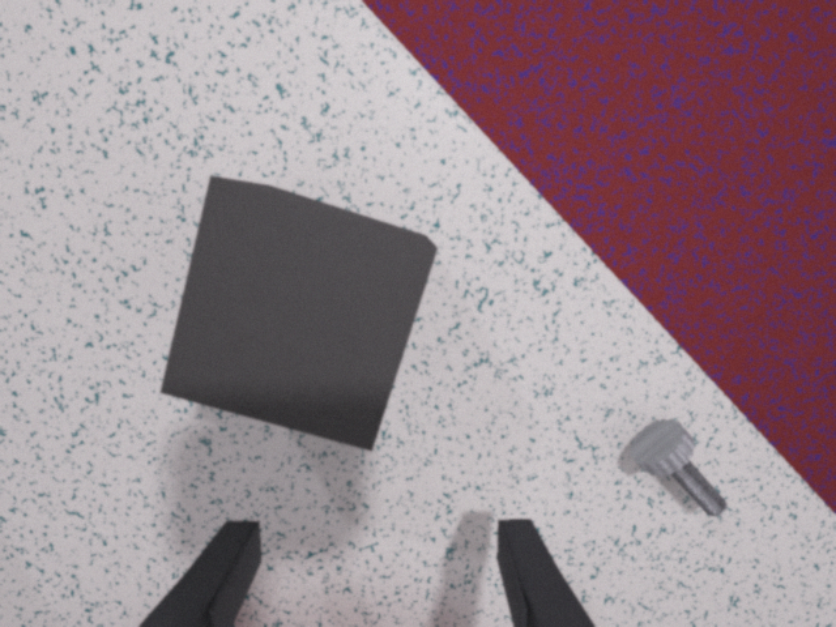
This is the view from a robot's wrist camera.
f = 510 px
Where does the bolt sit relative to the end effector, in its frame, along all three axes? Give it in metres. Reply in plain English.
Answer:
0.090 m to the right, 0.019 m up and 0.015 m forward, relative to the hand.
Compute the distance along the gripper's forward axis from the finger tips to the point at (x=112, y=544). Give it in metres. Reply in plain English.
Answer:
About 0.030 m along the axis.
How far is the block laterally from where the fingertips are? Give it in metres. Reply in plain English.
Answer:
From here, 0.016 m to the left.
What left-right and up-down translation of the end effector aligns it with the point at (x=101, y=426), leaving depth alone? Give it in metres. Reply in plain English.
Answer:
About 0.093 m to the left and 0.023 m up.
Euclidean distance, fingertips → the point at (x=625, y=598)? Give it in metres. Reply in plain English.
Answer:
roughly 0.107 m
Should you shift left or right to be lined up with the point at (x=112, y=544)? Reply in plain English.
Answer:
Pretty sure it's left.
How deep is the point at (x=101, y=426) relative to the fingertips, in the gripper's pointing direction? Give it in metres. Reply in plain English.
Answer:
0.028 m.
